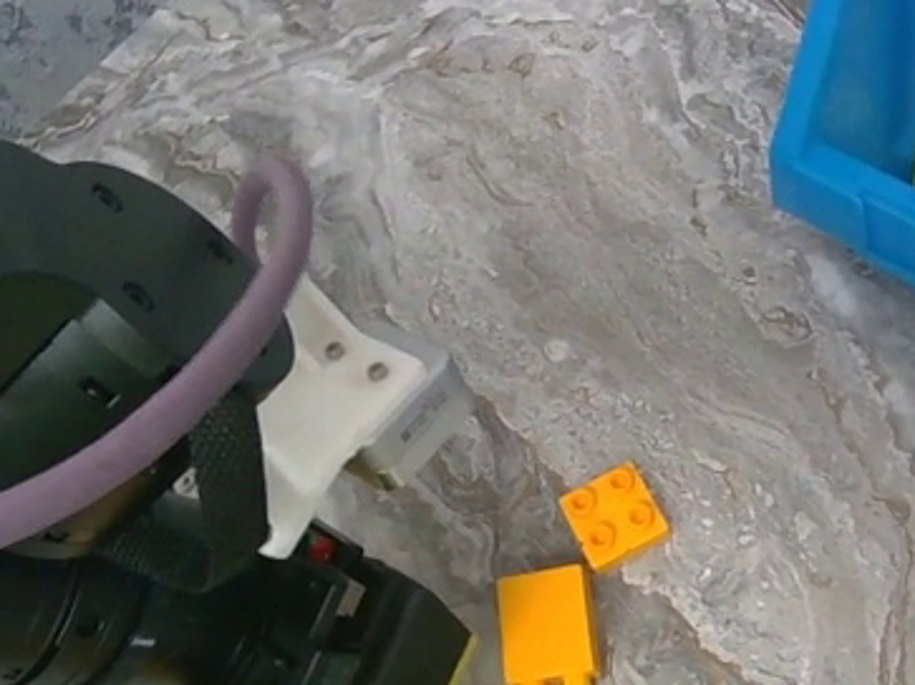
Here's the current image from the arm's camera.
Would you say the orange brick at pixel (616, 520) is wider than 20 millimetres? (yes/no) yes
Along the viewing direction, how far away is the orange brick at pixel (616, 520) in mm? The orange brick at pixel (616, 520) sits about 363 millimetres away.
